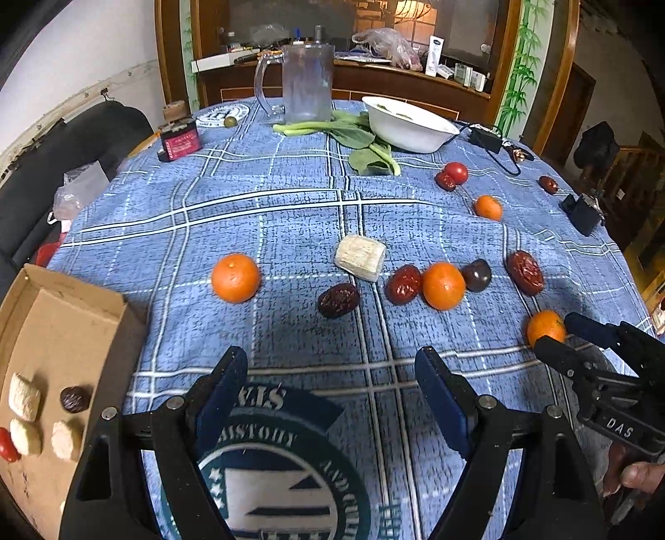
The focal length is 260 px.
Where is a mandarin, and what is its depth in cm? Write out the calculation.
Pixel: (236, 277)
Opposite edges: (224, 300), (247, 255)
Apparent size = sqrt((247 - 224)^2 + (300 - 255)^2) = 51 px
Physical size: about 3.3 cm
Distance from the camera = focal length * physical size / apparent size = 260 * 3.3 / 51 = 16.8 cm
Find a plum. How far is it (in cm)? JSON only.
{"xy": [476, 274], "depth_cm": 17.4}
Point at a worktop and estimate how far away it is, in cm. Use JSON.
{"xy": [291, 216], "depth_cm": 21.1}
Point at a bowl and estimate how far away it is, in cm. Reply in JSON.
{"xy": [410, 125], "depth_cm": 27.2}
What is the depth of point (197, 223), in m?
0.208
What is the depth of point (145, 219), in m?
0.206
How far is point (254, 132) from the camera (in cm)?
34.8
